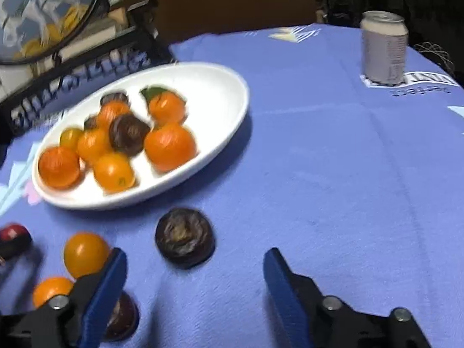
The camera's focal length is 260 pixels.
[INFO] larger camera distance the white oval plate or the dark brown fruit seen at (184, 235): the white oval plate
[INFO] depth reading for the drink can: 8in
